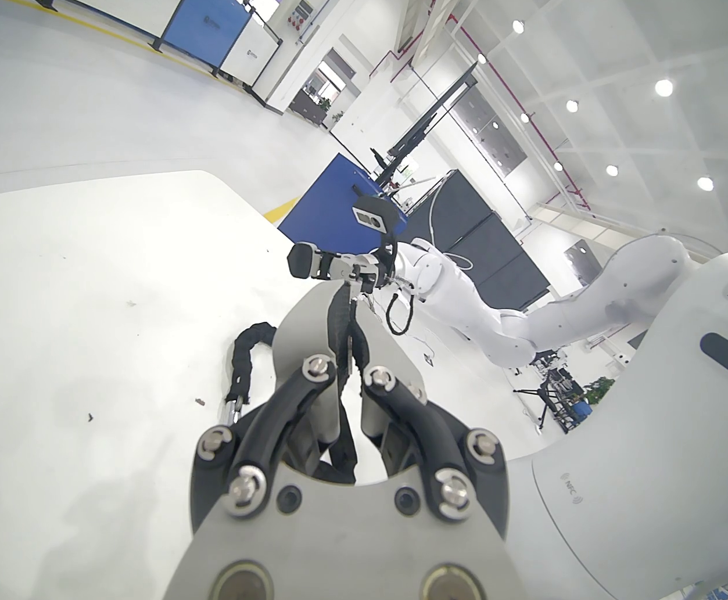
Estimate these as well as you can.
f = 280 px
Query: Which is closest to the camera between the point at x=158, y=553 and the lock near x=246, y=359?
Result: The point at x=158, y=553.
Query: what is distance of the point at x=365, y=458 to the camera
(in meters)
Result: 0.40 meters.
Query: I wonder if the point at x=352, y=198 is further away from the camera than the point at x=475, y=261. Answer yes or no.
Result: No.
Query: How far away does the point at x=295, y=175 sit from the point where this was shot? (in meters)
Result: 3.75 meters.
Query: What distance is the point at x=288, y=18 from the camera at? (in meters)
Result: 4.55 meters.
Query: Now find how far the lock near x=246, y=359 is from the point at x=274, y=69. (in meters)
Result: 6.45 meters.
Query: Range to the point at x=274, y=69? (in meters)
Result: 4.89 meters.
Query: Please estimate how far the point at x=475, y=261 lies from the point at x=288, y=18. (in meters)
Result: 5.28 meters.
